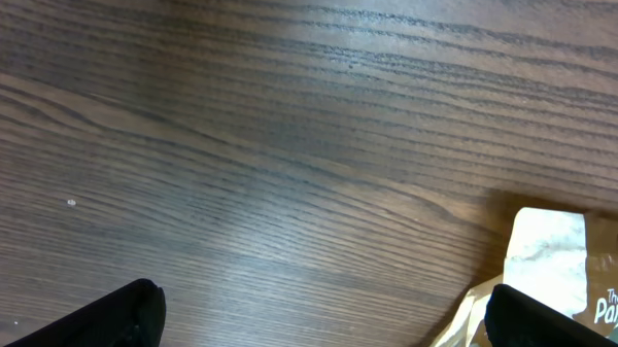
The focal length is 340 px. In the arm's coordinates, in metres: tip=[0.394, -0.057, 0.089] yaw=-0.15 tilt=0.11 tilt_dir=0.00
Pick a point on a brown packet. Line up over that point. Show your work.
Brown packet: at (579, 255)
Where the gripper would land: (302, 168)
Error right in the picture ≈ 0.148 m
Error up in the picture ≈ -0.042 m
Picture right, in the arm's axes = (cos(yaw), sin(yaw)) = (cos(-0.15), sin(-0.15)) = (0.989, -0.149)
Picture up, in the arm's axes = (-sin(yaw), cos(yaw)) = (0.149, 0.989)
Move = error right × picture right + error up × picture up = 0.148 × (0.989, -0.149) + (-0.042) × (0.149, 0.989) = (0.140, -0.064) m
Goal = tip + move = (0.394, -0.057) + (0.140, -0.064) = (0.534, -0.121) m
Length of the move = √(0.140² + (-0.064)²) = 0.154 m
Already lined up (within 0.02 m)? 0.154 ≥ 0.02, so no
